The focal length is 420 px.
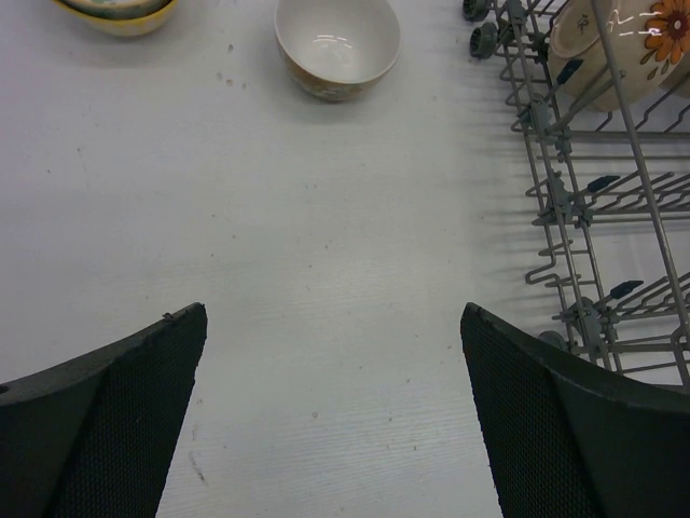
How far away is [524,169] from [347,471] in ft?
1.122

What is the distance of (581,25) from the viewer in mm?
359

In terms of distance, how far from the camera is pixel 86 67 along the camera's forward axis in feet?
1.205

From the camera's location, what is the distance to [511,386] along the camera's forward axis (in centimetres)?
10.1

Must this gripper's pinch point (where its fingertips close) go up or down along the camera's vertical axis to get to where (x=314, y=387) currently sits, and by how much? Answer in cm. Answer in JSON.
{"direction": "down", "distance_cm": 8.0}

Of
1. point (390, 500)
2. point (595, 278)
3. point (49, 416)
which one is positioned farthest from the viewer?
point (595, 278)

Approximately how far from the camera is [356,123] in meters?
0.412

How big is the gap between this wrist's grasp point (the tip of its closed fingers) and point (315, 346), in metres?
0.216

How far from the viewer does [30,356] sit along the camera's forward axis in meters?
0.311

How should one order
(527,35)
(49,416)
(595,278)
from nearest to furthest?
1. (49,416)
2. (595,278)
3. (527,35)

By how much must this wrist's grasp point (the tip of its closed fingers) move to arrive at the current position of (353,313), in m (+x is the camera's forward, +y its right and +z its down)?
(0.222, 0.009, 0.020)

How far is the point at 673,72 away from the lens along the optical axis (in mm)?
372

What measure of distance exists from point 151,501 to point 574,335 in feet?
1.229

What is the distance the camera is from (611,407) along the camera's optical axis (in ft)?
0.202

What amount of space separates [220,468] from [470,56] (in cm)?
47.2

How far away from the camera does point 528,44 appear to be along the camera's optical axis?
1.414 ft

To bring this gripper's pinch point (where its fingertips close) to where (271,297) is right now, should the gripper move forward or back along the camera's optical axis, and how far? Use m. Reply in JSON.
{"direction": "forward", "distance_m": 0.210}

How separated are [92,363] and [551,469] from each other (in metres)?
0.100

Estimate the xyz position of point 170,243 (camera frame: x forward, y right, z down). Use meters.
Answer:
(0.351, -0.152, -0.016)

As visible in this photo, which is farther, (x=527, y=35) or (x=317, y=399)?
(x=527, y=35)

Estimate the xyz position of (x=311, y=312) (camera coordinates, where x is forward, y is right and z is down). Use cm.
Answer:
(36.3, -3.5, 4.3)

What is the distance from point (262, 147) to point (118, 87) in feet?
0.446

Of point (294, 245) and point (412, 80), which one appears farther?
point (412, 80)

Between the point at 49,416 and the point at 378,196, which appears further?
the point at 378,196

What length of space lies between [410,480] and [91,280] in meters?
0.307

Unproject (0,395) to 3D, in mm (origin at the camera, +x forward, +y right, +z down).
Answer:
(77, -65, 25)

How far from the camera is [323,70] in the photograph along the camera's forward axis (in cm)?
41.6
